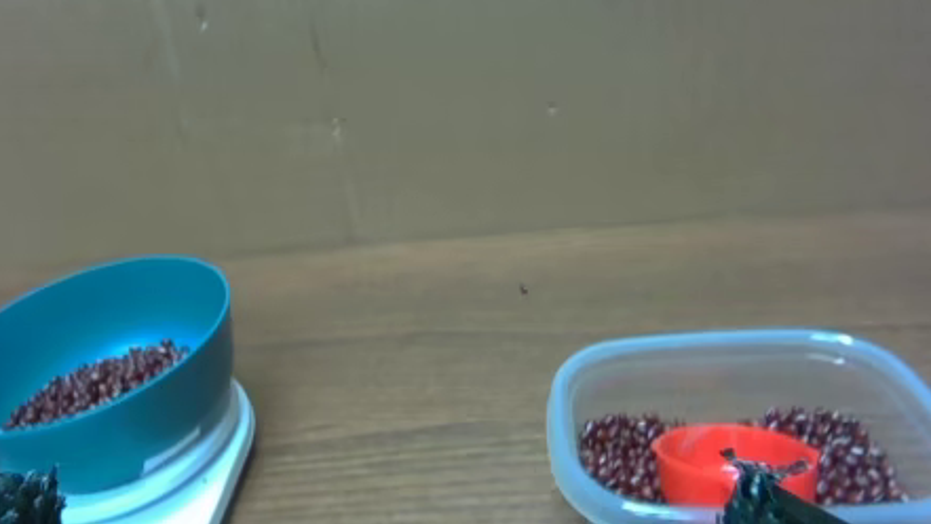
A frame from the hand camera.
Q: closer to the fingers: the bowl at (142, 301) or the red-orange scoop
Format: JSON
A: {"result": "red-orange scoop"}
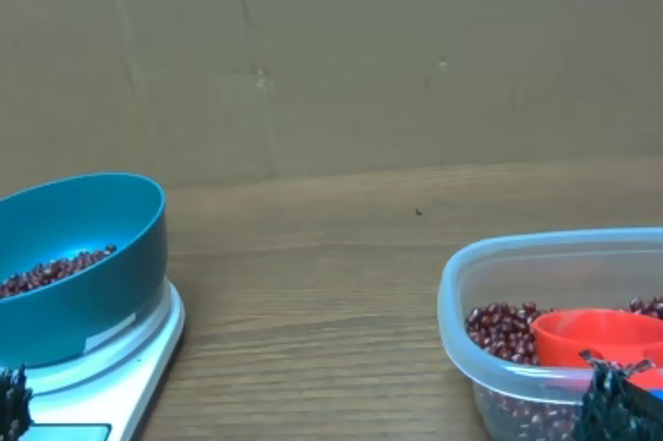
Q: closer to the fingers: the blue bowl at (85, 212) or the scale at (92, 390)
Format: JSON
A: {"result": "scale"}
